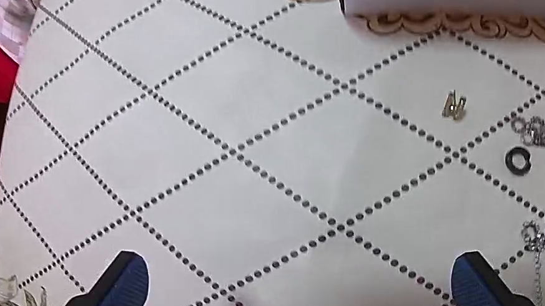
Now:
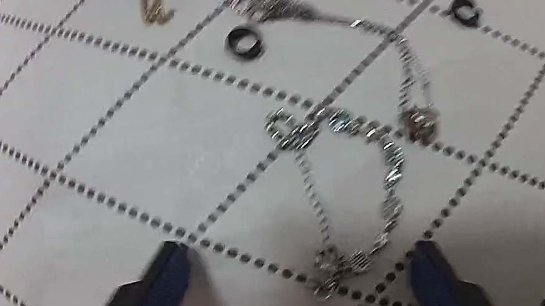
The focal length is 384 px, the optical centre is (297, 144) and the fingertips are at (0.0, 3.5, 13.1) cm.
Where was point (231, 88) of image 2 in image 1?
[504, 195]
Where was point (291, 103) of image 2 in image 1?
[539, 216]
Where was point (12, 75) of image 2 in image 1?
[292, 115]
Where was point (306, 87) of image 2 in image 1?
out of view
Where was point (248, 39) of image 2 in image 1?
[520, 158]
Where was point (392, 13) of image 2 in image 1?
out of view
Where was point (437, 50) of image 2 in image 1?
out of view
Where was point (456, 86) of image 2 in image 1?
out of view
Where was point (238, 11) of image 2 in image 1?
[515, 129]
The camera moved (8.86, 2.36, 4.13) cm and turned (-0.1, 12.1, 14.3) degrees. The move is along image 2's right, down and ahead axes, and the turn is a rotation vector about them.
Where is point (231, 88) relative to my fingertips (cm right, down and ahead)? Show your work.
In image 1: (504, 195)
Lens distortion: too large to triangulate
Depth by eye: about 13.7 cm
Right of the camera = (x - centre x) * depth / focal length = (231 - 297) * 13.7 / 384 = -2.4 cm
Down from the camera = (y - centre y) * depth / focal length = (88 - 144) * 13.7 / 384 = -2.0 cm
From the fingertips = (right, down, depth) - fingertips = (-2.4, -2.0, 13.7) - (0.0, 3.5, 13.1) = (-2.4, -5.5, 0.6) cm
If I closed now, would that point be between the fingertips? no
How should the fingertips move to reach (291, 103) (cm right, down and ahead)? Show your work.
In image 1: (539, 216)
Lens distortion: too large to triangulate
Depth by eye: about 13.6 cm
Right of the camera = (x - centre x) * depth / focal length = (291 - 297) * 13.6 / 384 = -0.2 cm
Down from the camera = (y - centre y) * depth / focal length = (103 - 144) * 13.6 / 384 = -1.5 cm
From the fingertips = (right, down, depth) - fingertips = (-0.2, -1.5, 13.6) - (0.0, 3.5, 13.1) = (-0.2, -5.0, 0.5) cm
If I closed now, would that point be between the fingertips? no
